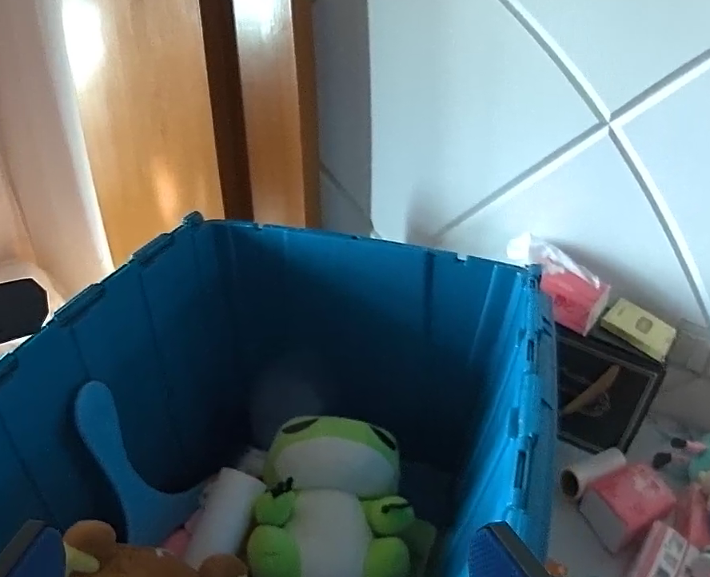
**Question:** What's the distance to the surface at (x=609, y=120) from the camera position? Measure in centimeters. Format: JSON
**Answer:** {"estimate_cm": 58.9}

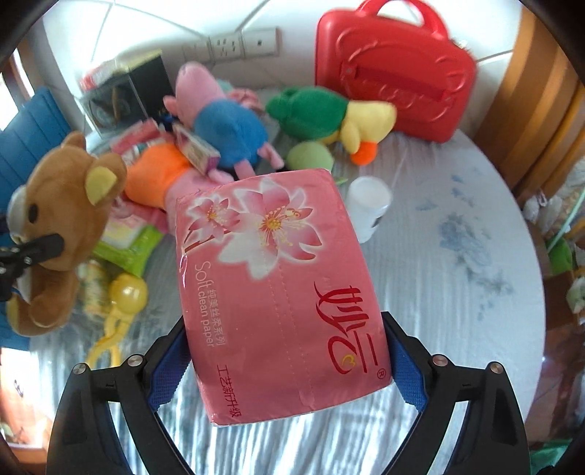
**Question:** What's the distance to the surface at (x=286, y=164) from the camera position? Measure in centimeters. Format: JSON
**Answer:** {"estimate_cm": 30.1}

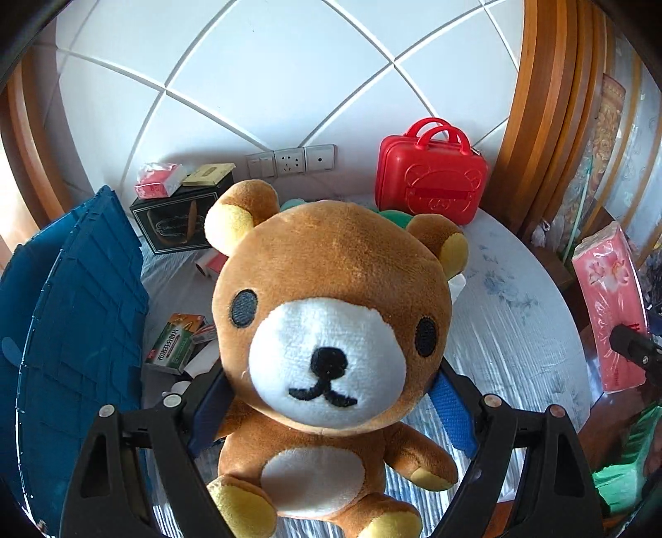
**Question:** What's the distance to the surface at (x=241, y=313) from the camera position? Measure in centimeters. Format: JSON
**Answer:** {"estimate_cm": 8.4}

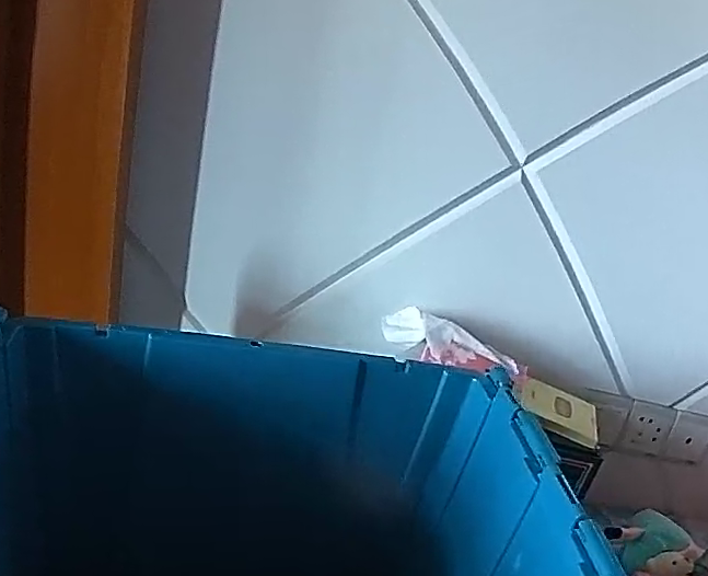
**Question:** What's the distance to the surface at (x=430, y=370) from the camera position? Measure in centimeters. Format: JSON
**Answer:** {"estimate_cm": 52.1}

